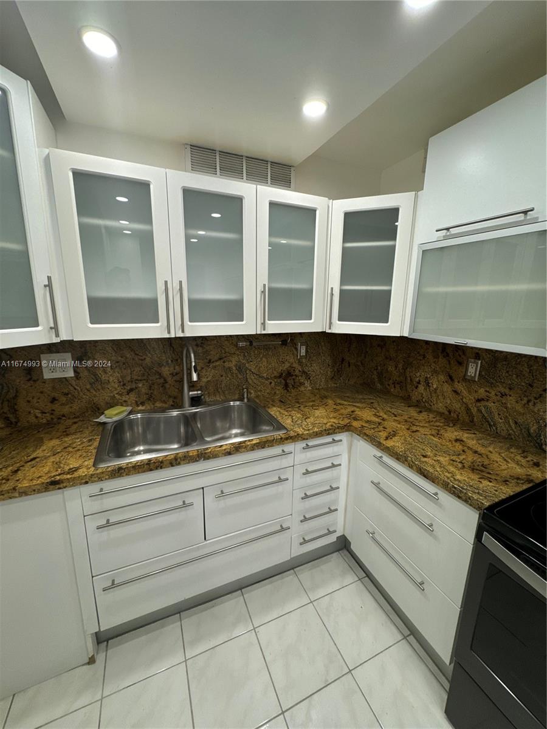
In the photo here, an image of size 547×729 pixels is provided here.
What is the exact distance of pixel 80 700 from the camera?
111cm

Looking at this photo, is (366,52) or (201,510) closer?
(366,52)

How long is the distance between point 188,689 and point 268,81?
241 cm

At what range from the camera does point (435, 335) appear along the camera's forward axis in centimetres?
141

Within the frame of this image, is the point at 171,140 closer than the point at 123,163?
No

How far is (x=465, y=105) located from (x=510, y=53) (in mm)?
315

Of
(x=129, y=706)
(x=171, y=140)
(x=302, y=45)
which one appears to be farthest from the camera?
(x=171, y=140)

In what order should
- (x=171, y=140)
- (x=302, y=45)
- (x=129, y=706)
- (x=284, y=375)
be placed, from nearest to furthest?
(x=302, y=45) < (x=129, y=706) < (x=171, y=140) < (x=284, y=375)

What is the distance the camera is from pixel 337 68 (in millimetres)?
1003

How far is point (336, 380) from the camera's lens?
2266 mm

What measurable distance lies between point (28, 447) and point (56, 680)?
963 mm

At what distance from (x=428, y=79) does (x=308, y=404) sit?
1.68 m

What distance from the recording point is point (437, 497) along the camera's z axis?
112cm

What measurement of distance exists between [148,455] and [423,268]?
62.9 inches

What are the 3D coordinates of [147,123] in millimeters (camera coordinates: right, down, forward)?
(-605, -1164, 1362)

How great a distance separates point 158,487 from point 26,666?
83cm

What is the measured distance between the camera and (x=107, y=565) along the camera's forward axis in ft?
3.92

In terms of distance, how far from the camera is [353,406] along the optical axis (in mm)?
1849

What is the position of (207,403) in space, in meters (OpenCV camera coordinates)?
(-0.43, 0.25, 1.83)

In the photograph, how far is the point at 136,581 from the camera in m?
1.26

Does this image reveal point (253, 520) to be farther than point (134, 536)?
Yes

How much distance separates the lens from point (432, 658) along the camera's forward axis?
1.25m

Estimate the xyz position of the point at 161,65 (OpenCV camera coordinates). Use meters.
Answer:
(-0.39, -1.05, 0.99)
